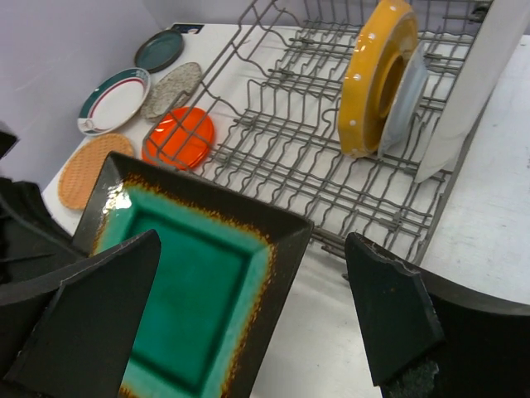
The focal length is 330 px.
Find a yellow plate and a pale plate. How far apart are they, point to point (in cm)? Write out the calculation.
Yellow plate: pixel (368, 83), depth ≈ 33.7 cm
Pale plate: pixel (411, 93), depth ≈ 36.5 cm
Difference across the image ≈ 5.8 cm
Depth difference = 36.5 − 33.7 = 2.8 cm
Distance = √(difference across the image² + depth difference²) = √(5.8² + 2.8²) = 6.4 cm
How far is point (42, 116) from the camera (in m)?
0.710
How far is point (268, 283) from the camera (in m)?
0.248
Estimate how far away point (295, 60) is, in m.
0.623
